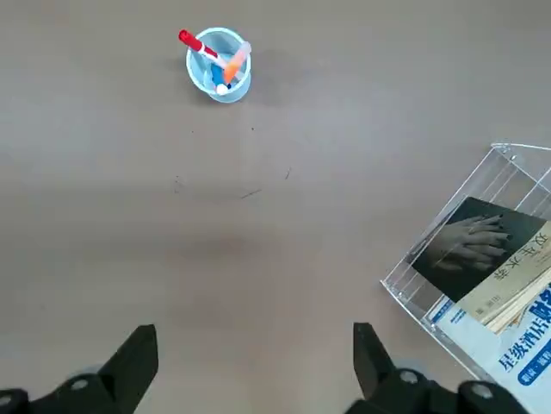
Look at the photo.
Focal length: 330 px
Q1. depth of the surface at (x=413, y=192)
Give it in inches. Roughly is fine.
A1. 23 inches

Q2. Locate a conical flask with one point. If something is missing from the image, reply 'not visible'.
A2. not visible

